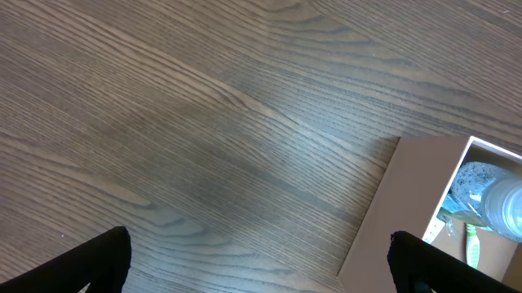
> Which way should the end effector shift to line up with the box seen at column 428, row 158, left or right? Answer in a sentence.
In the photo, the box seen at column 428, row 158 is found to the right of the gripper.
> How far forward of the tool tip is the box seen at column 428, row 158, along the tool axis? Answer in a sentence.
Ignoring sideways offset, the box seen at column 428, row 158 is ahead of the fingertips along the gripper's axis by 14.5 centimetres.
